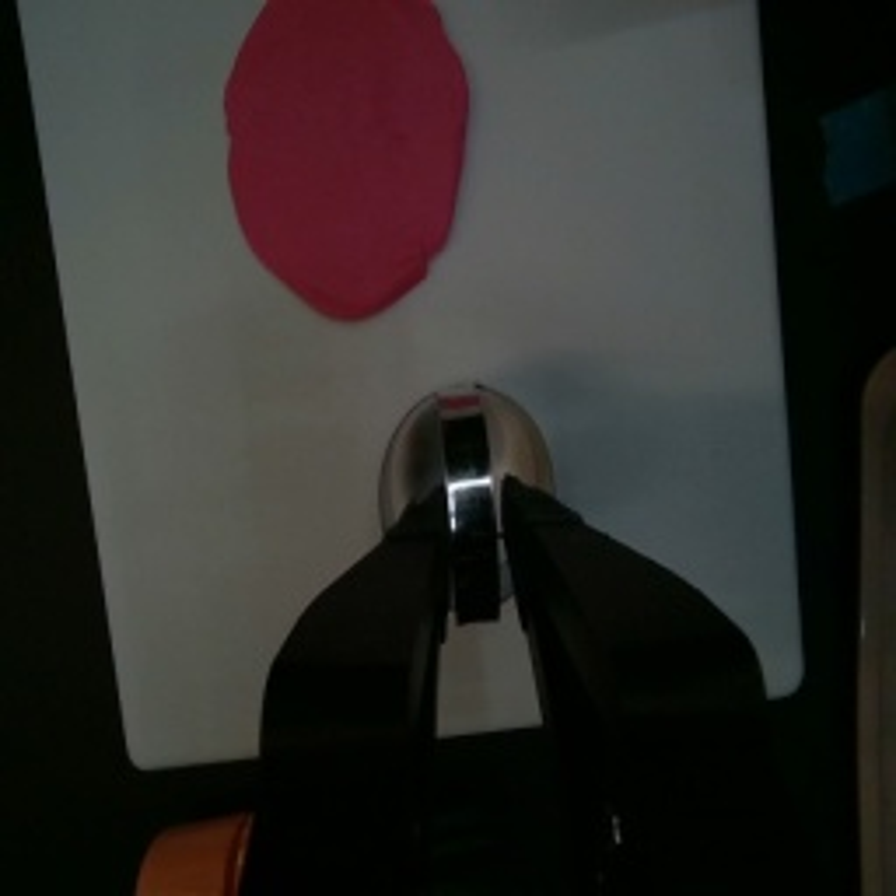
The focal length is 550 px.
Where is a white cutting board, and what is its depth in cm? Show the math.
Position in the image: (607, 264)
Edge pixels: (77, 386), (776, 304)
Size in pixels = sqrt((776 - 77)^2 + (386 - 304)^2) = 704 px
True size ≈ 28.1 cm
Distance = focal length * true size / size in pixels = 550 * 28.1 / 704 = 22.0 cm
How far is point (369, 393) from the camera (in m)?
0.218
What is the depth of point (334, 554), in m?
0.223
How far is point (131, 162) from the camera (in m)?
0.224
